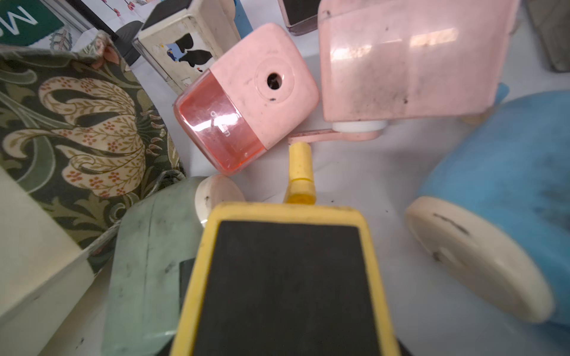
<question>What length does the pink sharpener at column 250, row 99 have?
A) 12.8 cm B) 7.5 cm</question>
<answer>B</answer>
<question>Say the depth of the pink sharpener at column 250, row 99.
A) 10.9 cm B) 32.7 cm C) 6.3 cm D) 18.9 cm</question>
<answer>A</answer>
